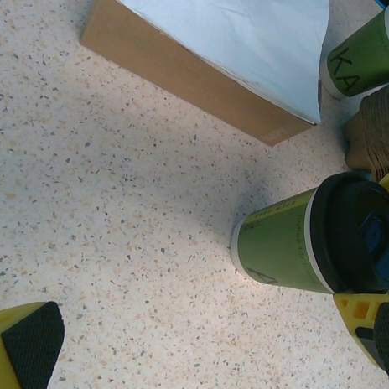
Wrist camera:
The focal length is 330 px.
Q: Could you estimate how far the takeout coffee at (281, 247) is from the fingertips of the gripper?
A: My estimate: 14.1cm.
